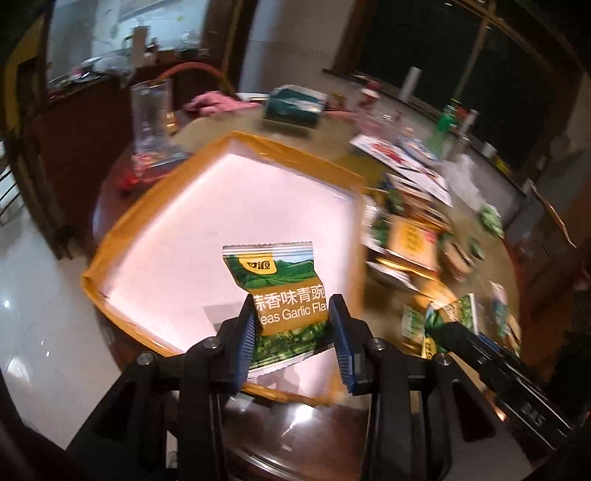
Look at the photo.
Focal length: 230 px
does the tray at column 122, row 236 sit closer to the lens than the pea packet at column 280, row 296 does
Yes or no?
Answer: no
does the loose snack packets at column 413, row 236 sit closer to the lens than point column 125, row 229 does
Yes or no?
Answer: no
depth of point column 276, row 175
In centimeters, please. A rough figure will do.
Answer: 34 cm
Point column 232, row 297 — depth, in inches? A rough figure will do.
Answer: 8 in
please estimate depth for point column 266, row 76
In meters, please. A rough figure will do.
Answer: 1.51 m
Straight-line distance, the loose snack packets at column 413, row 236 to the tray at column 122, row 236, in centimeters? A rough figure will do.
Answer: 34 cm
